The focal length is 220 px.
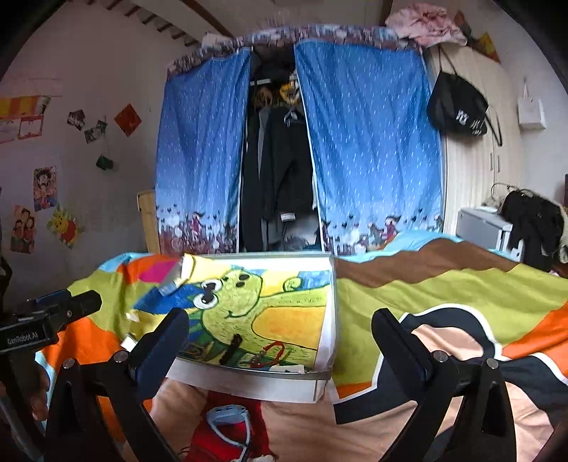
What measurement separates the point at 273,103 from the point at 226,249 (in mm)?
849

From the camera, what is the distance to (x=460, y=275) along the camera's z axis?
0.336 meters

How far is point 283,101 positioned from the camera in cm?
99.2

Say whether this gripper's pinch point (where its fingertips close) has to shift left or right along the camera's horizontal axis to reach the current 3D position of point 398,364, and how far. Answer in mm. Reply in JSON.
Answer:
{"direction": "right", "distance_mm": 48}

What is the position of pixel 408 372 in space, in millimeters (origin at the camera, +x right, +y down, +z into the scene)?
(49, 48, 63)

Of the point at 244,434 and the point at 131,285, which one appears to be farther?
the point at 131,285

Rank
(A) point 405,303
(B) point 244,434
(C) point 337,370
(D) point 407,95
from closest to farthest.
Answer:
(B) point 244,434
(C) point 337,370
(A) point 405,303
(D) point 407,95

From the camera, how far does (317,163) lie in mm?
953

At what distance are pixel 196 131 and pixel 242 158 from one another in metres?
0.338

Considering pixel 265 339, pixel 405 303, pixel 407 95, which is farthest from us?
pixel 407 95

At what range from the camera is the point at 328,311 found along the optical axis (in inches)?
13.42

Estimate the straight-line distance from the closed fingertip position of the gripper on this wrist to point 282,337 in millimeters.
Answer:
210

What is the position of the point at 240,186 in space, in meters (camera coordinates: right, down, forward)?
(-0.209, -0.321, 1.095)

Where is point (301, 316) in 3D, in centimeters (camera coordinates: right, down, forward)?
(3.4, 11.1, 34.2)

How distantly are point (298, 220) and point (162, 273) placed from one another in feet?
3.060

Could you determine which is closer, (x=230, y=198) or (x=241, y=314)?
(x=241, y=314)

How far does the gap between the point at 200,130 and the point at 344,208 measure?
888 mm

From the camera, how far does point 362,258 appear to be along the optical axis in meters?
0.536

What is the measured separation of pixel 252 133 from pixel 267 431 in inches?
45.80

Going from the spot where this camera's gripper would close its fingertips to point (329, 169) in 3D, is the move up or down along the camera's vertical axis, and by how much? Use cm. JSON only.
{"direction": "up", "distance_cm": 39.9}

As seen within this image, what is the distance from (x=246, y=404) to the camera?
25.2 centimetres

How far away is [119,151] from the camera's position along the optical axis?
68.60 inches

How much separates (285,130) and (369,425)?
1.169 metres

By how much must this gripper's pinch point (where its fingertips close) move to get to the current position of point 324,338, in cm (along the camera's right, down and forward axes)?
(6.4, 9.7, 16.9)

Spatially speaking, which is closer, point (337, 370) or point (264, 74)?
point (337, 370)

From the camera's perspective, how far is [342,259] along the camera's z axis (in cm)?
49.9

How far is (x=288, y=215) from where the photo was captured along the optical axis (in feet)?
3.878
